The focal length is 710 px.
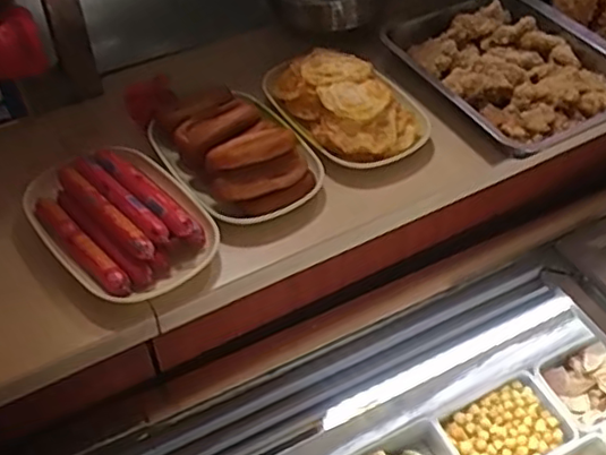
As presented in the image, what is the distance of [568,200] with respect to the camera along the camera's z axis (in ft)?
3.087

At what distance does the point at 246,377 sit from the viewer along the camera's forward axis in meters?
0.743

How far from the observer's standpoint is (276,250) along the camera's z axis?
720mm

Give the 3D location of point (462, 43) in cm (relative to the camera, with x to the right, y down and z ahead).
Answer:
(20.3, -23.4, 90.1)

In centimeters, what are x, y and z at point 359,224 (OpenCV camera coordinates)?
(5.9, -0.3, 73.9)

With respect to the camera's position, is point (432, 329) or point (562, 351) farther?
point (562, 351)

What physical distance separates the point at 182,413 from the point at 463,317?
0.339 m

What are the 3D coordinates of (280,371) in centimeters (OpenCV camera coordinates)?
(-2.4, 15.2, 74.9)

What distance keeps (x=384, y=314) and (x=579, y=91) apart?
0.359 meters

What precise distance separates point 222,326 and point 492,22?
0.529m

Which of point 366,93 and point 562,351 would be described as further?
point 562,351

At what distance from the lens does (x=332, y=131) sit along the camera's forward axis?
2.588ft

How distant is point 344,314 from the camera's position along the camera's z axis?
0.788m

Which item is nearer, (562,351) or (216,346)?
(216,346)

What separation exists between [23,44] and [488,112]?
1.800ft

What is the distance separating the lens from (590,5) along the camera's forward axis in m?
0.965

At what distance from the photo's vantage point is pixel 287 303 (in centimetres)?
76.8

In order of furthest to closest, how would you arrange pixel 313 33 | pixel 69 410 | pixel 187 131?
pixel 313 33, pixel 187 131, pixel 69 410

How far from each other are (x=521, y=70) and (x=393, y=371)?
16.04 inches

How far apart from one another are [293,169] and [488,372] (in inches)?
15.73

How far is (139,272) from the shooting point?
2.214ft

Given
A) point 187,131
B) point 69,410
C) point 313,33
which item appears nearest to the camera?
point 69,410

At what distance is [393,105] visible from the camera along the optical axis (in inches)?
31.43
